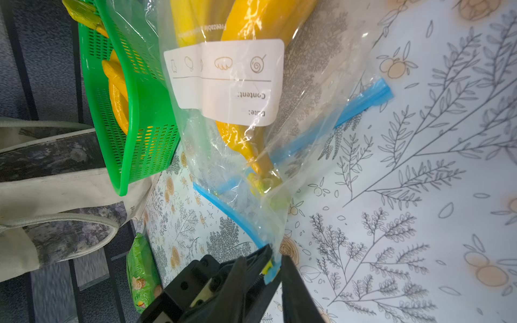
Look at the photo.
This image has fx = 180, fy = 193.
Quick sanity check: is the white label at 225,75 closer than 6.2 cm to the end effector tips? No.
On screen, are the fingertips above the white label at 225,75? No.
